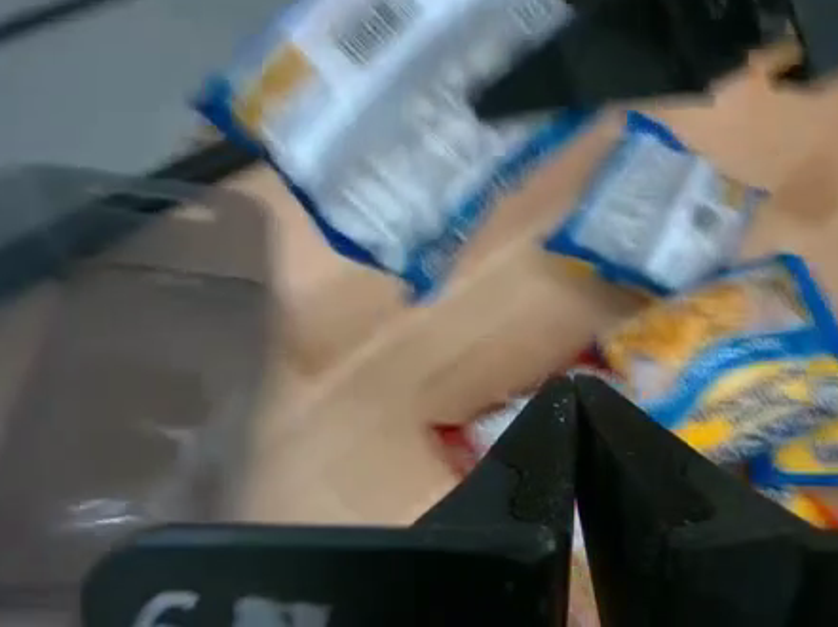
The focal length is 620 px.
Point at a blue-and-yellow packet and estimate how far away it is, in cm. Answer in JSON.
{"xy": [726, 358], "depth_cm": 35.4}
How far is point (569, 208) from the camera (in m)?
0.443
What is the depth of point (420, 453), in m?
0.349
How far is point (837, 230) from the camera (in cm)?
48.1
